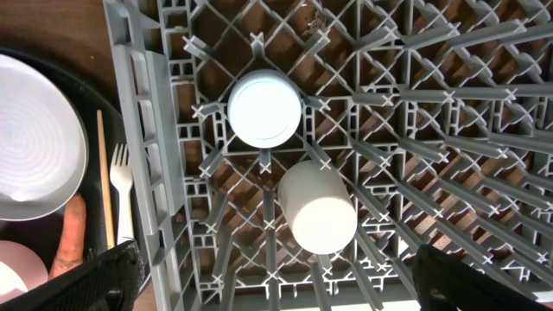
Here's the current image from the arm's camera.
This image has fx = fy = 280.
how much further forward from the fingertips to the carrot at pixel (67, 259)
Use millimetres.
176 millimetres in the pointing direction.
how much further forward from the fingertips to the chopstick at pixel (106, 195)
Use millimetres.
211 millimetres in the pointing direction.
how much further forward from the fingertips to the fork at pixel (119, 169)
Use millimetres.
213 millimetres in the pointing direction.
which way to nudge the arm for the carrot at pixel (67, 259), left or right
Left, no doubt.
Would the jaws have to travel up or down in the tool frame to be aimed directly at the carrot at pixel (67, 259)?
Move down.
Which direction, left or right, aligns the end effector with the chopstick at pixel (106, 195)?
It's left for the chopstick at pixel (106, 195).
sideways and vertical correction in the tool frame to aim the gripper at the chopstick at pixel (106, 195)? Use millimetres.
Move 202 millimetres left and 112 millimetres down.
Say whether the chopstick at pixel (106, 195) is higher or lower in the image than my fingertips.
The chopstick at pixel (106, 195) is higher in the image.
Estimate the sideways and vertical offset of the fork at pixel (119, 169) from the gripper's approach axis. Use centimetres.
Go 18.0 centimetres left and 7.8 centimetres down.
